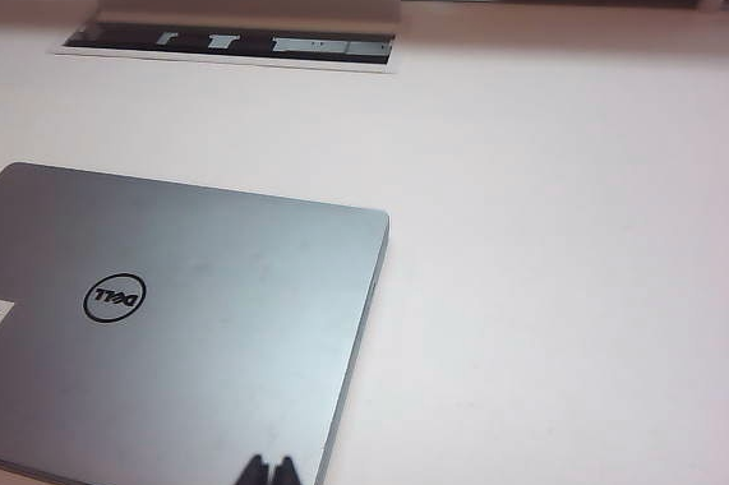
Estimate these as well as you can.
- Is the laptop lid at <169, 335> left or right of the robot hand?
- Left.
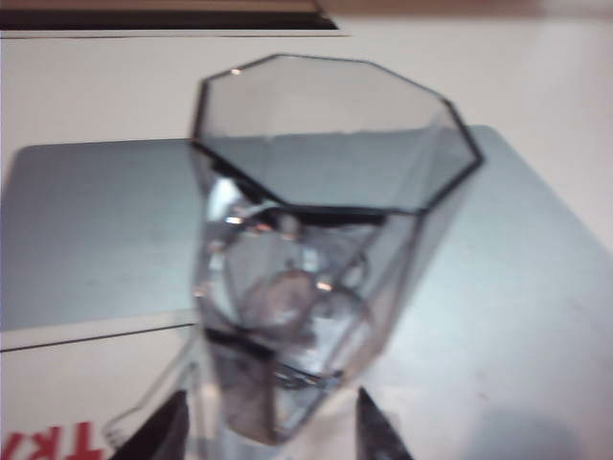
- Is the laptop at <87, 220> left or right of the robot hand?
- Left.
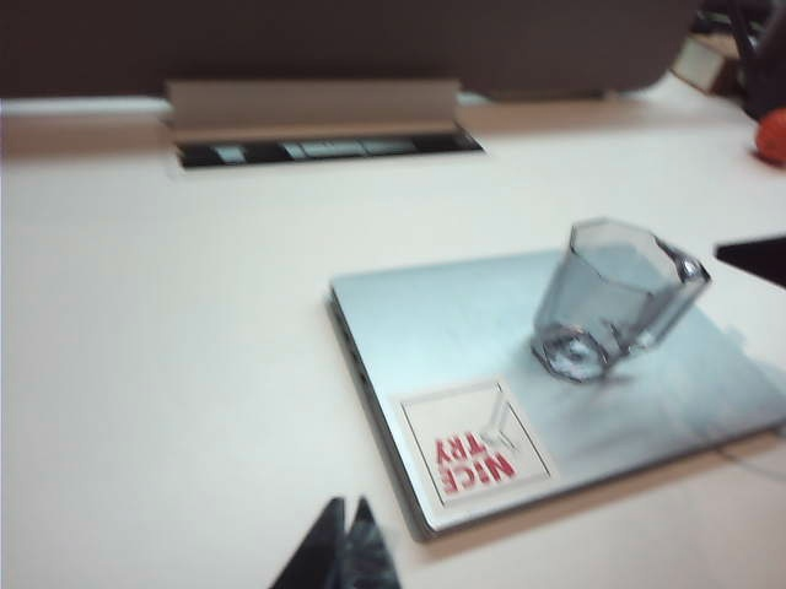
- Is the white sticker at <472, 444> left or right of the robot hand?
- Right.
